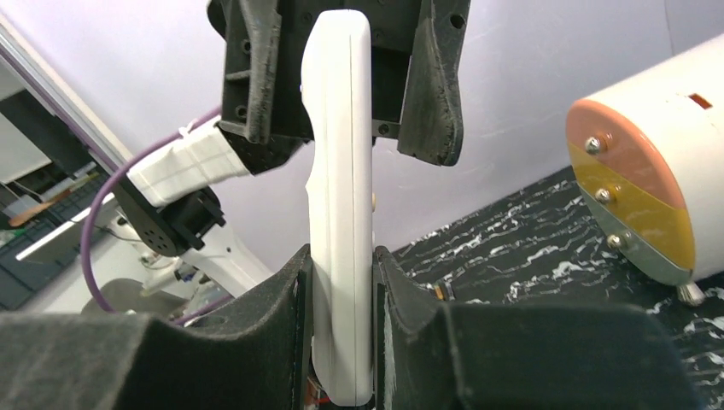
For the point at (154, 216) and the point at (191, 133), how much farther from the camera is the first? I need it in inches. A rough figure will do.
3 in
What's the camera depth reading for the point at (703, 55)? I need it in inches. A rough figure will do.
15 in
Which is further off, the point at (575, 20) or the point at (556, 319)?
the point at (575, 20)
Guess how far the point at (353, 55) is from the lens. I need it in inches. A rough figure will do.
4 in
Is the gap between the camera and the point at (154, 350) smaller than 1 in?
no
